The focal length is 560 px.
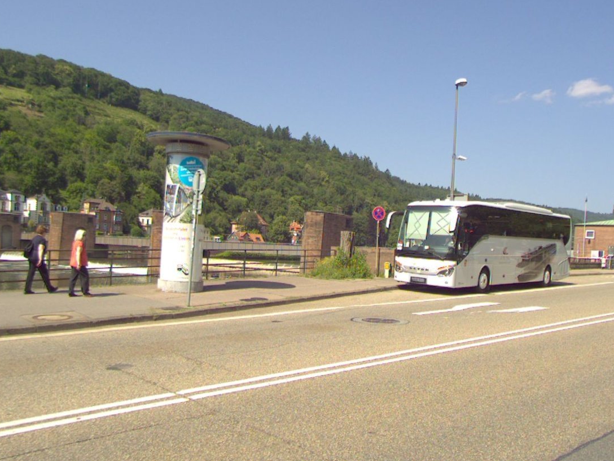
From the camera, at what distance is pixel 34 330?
9.77 meters

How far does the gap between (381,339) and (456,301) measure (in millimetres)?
7922

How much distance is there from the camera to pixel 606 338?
10.2 metres

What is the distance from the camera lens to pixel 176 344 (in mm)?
8724

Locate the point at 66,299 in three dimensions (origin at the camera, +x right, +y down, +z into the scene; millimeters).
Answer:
(-5525, 1511, 12506)

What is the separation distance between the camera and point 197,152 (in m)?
15.8

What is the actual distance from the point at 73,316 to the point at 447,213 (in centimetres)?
1346

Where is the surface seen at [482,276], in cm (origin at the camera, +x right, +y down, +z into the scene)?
(699, 177, 2236)

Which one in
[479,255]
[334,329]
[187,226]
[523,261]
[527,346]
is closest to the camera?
[527,346]

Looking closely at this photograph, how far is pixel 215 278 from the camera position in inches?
758

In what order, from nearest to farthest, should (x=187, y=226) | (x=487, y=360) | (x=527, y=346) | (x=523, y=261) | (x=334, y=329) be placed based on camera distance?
(x=487, y=360) < (x=527, y=346) < (x=334, y=329) < (x=187, y=226) < (x=523, y=261)

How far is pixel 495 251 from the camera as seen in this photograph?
910 inches

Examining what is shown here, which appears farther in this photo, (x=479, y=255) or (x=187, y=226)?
(x=479, y=255)

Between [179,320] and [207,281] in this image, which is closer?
[179,320]

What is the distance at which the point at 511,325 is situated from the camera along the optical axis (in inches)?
461

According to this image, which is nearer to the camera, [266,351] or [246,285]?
[266,351]

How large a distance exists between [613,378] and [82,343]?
765cm

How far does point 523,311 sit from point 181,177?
9790mm

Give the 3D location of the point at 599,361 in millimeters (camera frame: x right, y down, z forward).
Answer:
(4176, 1807, 8074)

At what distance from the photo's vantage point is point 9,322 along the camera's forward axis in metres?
9.67

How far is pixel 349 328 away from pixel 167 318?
3.88 meters

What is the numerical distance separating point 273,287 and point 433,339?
8227 millimetres

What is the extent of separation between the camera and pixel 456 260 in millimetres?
20628
